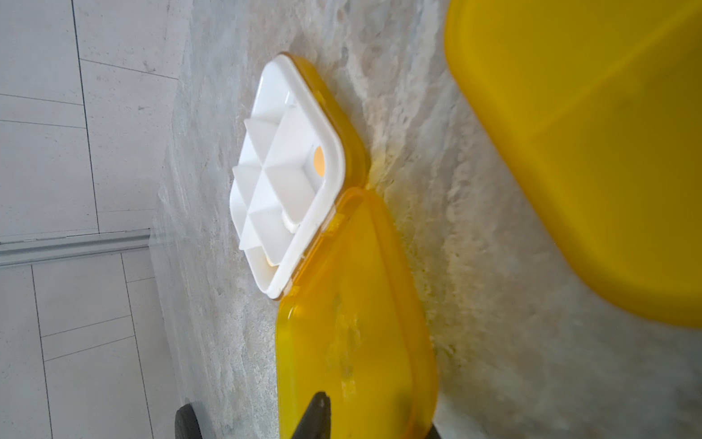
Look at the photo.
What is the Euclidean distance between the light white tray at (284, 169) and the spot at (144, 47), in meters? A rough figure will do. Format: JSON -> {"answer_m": 0.22}
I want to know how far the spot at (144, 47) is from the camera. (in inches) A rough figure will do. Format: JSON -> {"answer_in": 11}
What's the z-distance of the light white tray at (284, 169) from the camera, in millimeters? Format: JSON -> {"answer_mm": 144}
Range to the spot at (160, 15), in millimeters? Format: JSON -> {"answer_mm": 252}
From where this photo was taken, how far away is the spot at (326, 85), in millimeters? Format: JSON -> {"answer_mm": 131}
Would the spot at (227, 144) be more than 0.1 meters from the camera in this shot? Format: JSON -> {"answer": true}
